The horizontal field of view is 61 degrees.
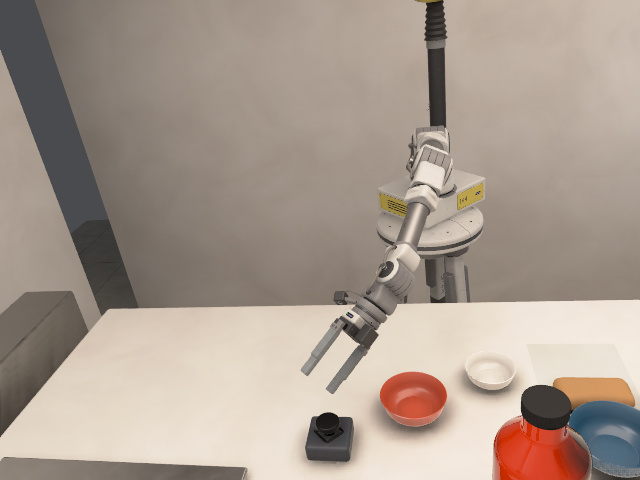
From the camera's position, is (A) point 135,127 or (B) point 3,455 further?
(A) point 135,127

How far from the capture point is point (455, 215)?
170.3 centimetres

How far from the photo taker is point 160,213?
288.8 cm

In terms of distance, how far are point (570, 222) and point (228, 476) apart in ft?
6.855

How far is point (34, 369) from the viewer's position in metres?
1.495

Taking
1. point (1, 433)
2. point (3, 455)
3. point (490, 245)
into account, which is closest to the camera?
point (3, 455)

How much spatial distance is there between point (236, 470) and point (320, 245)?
70.94 inches

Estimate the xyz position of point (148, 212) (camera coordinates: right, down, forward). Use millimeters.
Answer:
(-914, -147, 2896)

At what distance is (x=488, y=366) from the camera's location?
4.156 ft

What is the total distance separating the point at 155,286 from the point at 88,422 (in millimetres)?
1893

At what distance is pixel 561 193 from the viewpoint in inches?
98.61

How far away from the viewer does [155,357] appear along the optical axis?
1.473m

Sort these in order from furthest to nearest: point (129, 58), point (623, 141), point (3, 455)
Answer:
point (129, 58) → point (623, 141) → point (3, 455)

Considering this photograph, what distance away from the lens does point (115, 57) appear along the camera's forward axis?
2522mm

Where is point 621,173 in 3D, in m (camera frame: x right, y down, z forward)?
(1.342, -0.296, 2.420)

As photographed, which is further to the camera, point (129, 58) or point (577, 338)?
point (129, 58)

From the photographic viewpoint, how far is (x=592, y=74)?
7.371 ft

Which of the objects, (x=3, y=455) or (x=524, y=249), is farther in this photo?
(x=524, y=249)

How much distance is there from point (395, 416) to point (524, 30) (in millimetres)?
1763

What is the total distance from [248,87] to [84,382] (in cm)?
154.4

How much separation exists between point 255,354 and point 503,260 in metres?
1.691

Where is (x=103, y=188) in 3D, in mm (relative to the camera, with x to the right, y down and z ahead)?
(-1142, -272, 2868)

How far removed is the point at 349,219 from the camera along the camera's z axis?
107.64 inches
